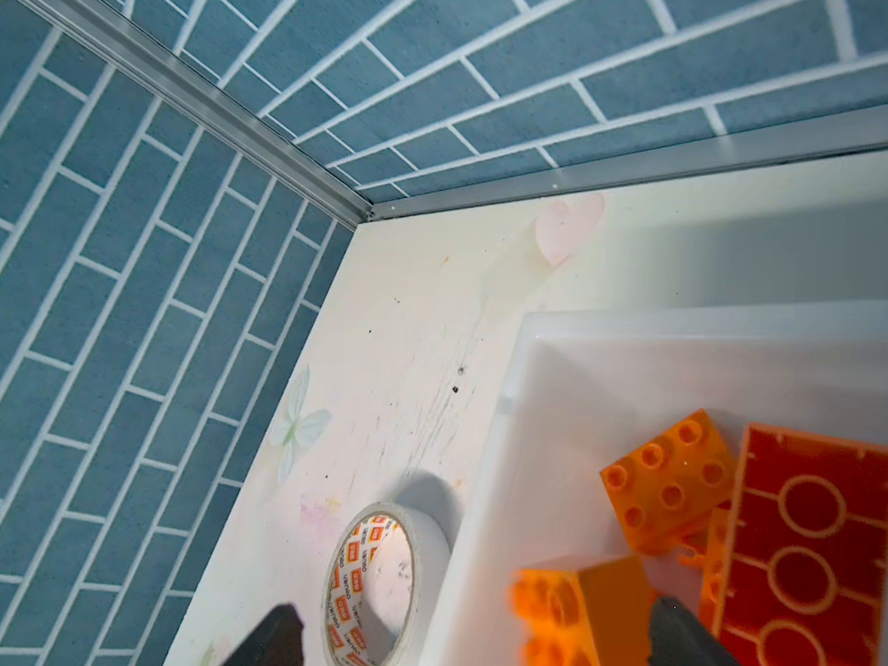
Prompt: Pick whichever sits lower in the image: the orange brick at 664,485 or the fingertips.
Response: the fingertips

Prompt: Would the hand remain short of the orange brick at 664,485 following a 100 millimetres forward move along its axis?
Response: no

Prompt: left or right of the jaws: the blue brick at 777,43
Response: right

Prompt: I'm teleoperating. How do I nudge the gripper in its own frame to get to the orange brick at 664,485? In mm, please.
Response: 74 right, 32 down, 74 forward

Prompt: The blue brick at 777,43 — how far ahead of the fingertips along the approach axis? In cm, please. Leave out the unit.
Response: 18.3

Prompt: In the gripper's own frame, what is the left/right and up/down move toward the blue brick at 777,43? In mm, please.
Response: 137 right, 108 up

